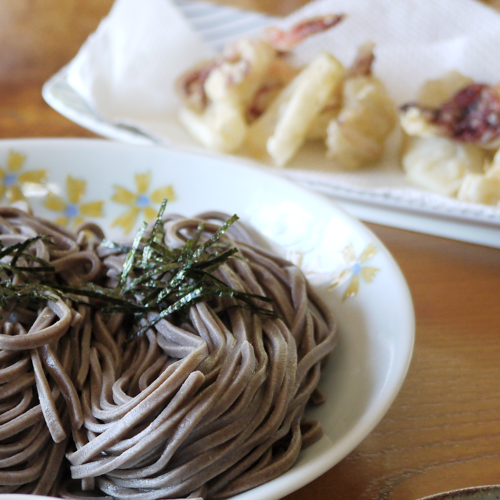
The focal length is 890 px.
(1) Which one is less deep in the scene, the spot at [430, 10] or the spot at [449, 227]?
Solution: The spot at [449, 227].
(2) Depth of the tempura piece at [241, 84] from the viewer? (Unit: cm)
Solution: 36.6 centimeters.
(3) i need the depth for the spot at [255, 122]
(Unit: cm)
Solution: 37.4 centimeters.
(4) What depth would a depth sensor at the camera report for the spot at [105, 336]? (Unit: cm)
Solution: 25.9 centimeters.
